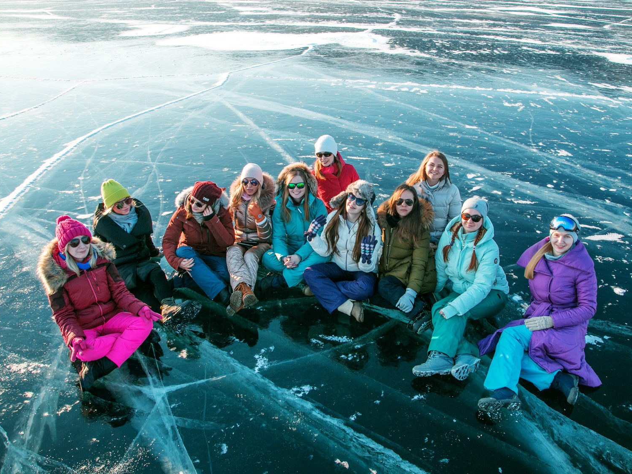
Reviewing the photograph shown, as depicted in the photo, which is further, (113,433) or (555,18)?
(555,18)

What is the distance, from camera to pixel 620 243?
5.69 m

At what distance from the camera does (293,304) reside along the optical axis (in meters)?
4.71

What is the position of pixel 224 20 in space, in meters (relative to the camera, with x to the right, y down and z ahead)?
(-5.33, -12.67, 26.07)

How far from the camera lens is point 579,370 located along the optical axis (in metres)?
3.46

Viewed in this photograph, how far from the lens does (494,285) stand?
417 centimetres

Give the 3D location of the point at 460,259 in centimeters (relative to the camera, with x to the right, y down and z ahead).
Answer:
(136, 21, 411)

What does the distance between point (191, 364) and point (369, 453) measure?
5.64ft

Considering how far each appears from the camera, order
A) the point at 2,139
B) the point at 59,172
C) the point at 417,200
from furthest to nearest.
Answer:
the point at 2,139
the point at 59,172
the point at 417,200

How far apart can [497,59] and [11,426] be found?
57.6 feet

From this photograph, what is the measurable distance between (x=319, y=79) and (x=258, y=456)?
41.6ft

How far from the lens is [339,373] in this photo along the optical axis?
12.4 feet

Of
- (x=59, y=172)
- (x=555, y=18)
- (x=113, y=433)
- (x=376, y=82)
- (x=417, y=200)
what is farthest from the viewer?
(x=555, y=18)

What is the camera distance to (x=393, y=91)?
12.6 metres

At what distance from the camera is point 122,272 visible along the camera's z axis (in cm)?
462

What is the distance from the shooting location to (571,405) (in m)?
3.38

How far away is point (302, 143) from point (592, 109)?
757cm

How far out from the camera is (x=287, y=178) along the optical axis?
4.71 m

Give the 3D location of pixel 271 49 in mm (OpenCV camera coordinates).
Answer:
(-1831, -7694, 18230)

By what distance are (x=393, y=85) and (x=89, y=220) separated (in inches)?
390

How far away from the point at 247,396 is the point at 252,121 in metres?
7.91

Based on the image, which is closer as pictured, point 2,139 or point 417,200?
point 417,200
